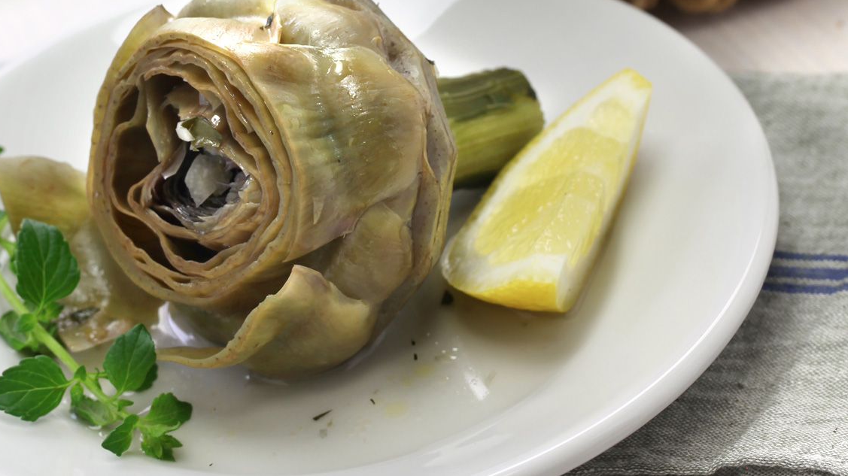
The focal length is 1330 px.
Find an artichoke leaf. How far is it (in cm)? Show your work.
Pixel: (290, 331)
Opposite edges: (158, 359), (372, 307)
Span in pixels = √((372 - 158)² + (359 - 307)²) = 220 px
Actual span ≈ 4.3 cm
Depth = focal length × actual span / span in pixels = 1330 × 4.3 / 220 = 26.0 cm
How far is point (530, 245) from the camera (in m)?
0.272
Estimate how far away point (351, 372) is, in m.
0.276
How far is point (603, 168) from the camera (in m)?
0.282
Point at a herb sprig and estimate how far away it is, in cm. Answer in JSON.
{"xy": [39, 334], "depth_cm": 27.9}
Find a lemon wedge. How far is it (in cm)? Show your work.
Pixel: (553, 204)
Opposite edges: (485, 301), (643, 77)
Span in pixels = √((643 - 485)² + (301 - 77)²) = 274 px
Actual span ≈ 5.8 cm
Depth = focal length × actual span / span in pixels = 1330 × 5.8 / 274 = 28.2 cm
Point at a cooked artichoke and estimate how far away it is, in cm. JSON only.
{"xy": [272, 169], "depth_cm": 25.1}
